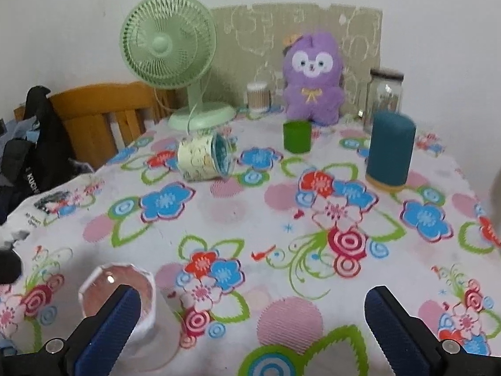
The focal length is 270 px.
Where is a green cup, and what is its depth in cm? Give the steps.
Pixel: (297, 130)
Opposite edges: (283, 137), (311, 137)
Apparent span = 311 − 283 = 28 px
Actual span ≈ 4.7 cm
Depth = focal length × actual span / apparent span = 270 × 4.7 / 28 = 45.3 cm
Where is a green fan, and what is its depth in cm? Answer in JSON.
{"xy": [167, 39], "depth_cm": 43.1}
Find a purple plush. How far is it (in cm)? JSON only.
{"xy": [314, 95], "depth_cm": 53.4}
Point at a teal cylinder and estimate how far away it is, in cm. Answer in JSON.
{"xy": [392, 140], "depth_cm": 31.9}
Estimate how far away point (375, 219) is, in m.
0.318
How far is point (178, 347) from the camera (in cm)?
20.8
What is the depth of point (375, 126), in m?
0.336
